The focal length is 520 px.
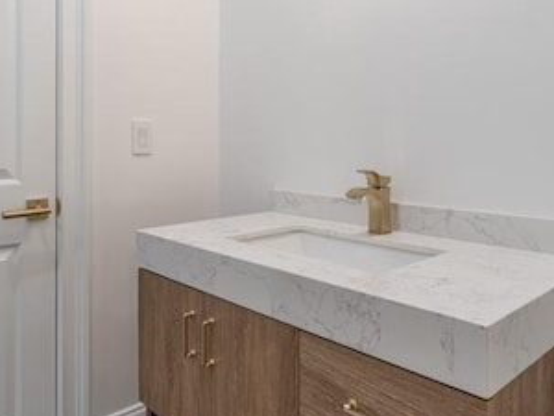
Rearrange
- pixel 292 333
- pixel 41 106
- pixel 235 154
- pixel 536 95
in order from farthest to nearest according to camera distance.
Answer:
1. pixel 235 154
2. pixel 41 106
3. pixel 536 95
4. pixel 292 333

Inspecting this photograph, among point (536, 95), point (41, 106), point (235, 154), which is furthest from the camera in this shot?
point (235, 154)

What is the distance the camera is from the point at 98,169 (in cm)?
161

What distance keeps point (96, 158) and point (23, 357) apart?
634 mm

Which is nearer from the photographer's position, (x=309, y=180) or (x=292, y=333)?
(x=292, y=333)

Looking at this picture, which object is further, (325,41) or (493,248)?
(325,41)

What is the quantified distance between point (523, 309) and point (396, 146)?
0.67 m

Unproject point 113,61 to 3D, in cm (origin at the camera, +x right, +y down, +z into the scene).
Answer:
(-53, -47, 159)

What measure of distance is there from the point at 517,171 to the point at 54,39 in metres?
1.29

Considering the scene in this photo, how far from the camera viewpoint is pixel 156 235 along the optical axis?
1327 mm

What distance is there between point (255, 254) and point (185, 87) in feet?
2.97

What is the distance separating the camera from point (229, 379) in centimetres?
117

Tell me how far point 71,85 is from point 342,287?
104cm

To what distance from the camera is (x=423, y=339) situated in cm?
84

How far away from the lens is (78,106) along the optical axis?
1.51 meters

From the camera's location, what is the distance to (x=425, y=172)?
1421mm

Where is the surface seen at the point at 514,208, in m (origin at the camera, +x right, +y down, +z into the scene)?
(0.53, -0.01, 1.29)

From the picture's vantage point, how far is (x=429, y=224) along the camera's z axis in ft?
4.65

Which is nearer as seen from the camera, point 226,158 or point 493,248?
point 493,248

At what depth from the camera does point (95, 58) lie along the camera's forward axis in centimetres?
154

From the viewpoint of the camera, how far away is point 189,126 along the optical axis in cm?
186

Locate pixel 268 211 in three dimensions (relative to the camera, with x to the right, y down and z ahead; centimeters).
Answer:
(-4, 1, 179)

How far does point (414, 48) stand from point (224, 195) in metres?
0.88
